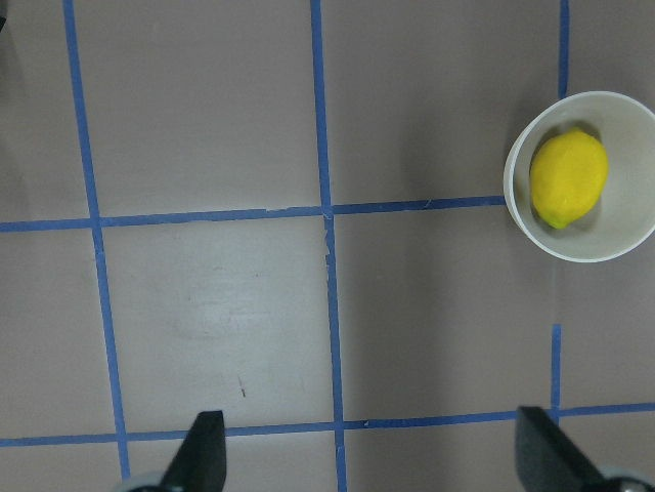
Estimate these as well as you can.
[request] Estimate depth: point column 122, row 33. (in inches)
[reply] Approx. 18.1 inches.
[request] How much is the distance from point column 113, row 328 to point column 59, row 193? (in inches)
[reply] Approx. 5.9 inches.
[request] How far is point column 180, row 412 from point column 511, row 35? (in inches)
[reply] Approx. 20.4 inches.
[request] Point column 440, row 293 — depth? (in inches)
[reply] Approx. 19.7 inches.
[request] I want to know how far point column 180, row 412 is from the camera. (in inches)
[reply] Approx. 20.4 inches.
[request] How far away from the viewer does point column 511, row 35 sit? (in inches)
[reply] Approx. 18.3 inches.
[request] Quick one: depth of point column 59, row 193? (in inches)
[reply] Approx. 18.9 inches.
